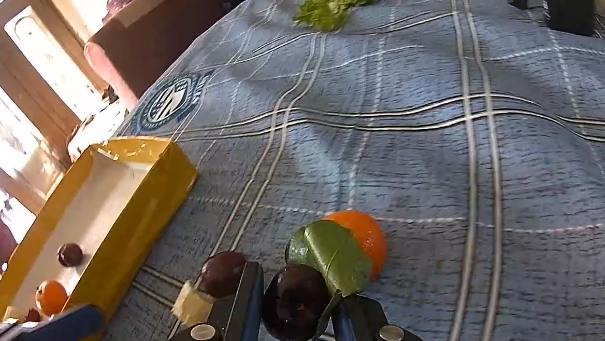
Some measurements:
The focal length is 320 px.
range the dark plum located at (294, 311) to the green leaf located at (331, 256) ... 0.9 in.
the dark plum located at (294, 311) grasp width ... 0.9 in.
